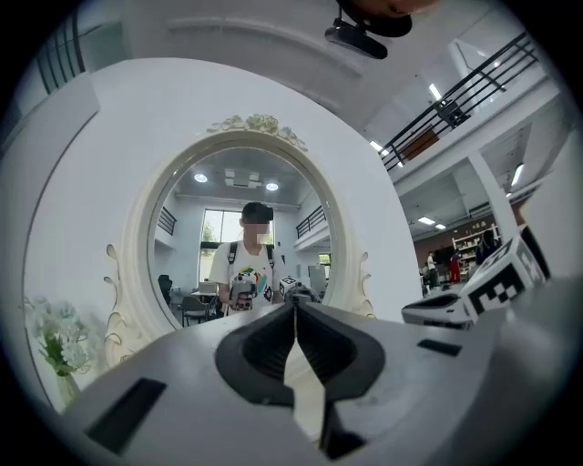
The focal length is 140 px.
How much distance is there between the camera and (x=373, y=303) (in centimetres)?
33.2

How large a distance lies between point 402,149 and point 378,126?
2170mm

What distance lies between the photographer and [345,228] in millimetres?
351

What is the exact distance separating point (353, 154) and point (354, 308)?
0.70 m

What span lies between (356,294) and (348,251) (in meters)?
0.11

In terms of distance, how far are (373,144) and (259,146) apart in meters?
5.55

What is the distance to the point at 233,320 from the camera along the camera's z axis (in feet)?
0.24

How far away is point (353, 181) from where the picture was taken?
19.55 inches

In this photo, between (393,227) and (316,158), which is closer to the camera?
(316,158)

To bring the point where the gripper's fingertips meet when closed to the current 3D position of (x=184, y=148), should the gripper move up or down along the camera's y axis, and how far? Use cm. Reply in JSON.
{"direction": "up", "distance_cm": 25.9}

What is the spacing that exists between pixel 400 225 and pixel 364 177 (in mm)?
329

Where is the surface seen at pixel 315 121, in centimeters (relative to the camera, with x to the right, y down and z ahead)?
(11.3, -56.7, 57.0)

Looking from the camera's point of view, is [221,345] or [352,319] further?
[352,319]

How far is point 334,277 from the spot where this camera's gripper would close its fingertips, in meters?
0.25

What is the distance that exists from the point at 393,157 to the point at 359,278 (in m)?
3.27

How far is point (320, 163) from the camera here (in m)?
0.40

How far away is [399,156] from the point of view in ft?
7.18

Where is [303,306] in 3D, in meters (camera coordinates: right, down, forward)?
(0.008, 0.056, 0.099)

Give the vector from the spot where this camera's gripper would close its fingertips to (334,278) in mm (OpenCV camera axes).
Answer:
(97, 57, 219)

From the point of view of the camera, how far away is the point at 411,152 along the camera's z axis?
1.96m

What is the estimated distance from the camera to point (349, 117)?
320.3 centimetres

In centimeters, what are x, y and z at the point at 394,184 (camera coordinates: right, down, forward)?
(194.2, -95.7, 218.7)

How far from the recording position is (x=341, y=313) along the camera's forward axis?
0.08m

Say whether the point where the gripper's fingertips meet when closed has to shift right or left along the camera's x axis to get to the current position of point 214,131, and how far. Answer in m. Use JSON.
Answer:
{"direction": "left", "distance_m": 0.219}

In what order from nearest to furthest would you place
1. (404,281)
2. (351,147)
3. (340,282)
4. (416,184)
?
(340,282) < (404,281) < (351,147) < (416,184)

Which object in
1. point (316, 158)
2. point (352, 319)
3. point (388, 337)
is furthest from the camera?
point (316, 158)

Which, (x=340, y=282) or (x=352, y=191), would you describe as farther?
(x=352, y=191)
